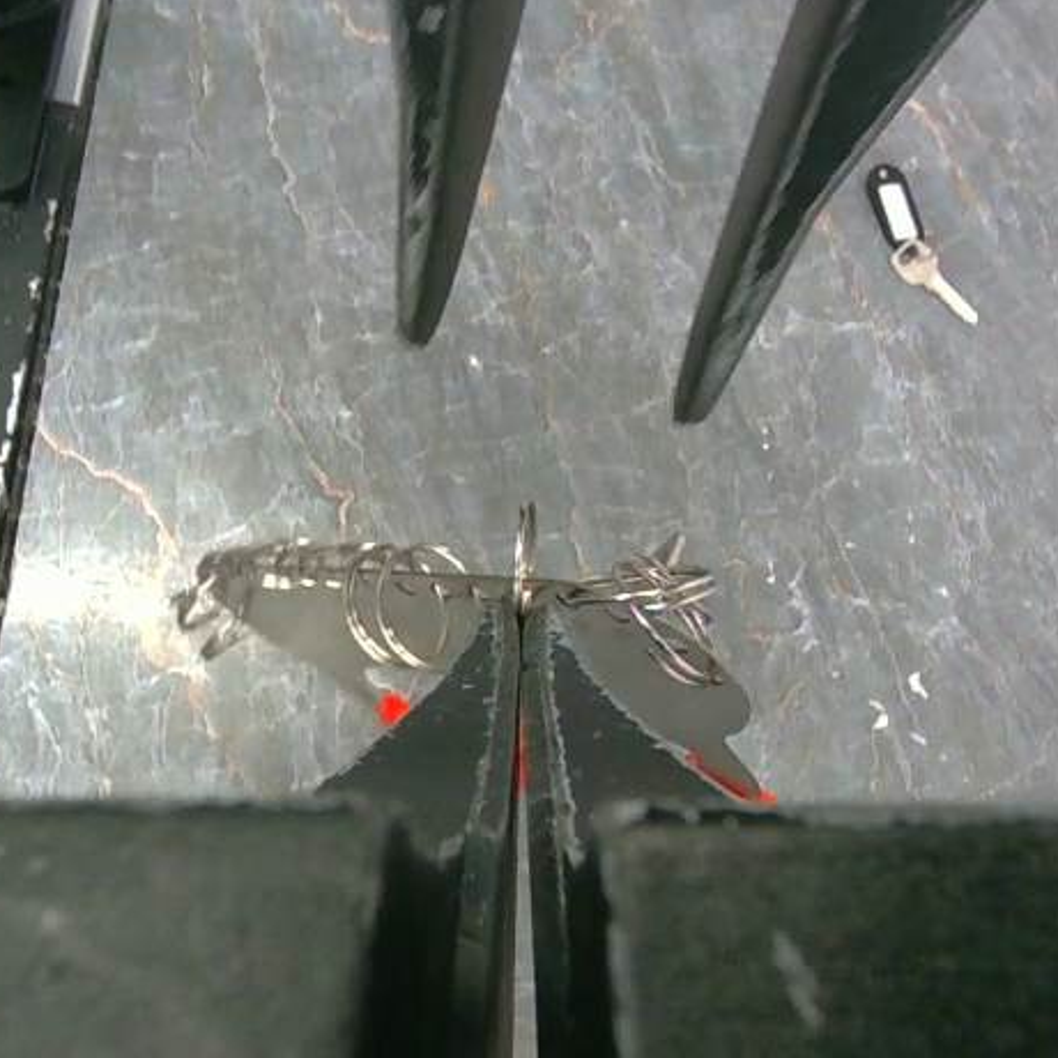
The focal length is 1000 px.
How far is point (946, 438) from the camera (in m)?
0.464
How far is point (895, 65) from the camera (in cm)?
11.9
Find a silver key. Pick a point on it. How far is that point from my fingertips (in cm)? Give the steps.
Where the fingertips would meet: pixel (522, 621), depth ≈ 15.0 cm
Silver key: pixel (914, 263), depth ≈ 49.5 cm
Forward = object depth - fingertip depth = 49.5 - 15.0 = 34.5 cm
Right of the fingertips ≈ 19.2 cm
Down from the fingertips ≈ -14.0 cm
Straight-line distance = sqrt(forward^2 + right^2 + down^2) = sqrt(34.5^2 + 19.2^2 + (-14.0)^2) = 41.9 cm
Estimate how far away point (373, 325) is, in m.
0.403
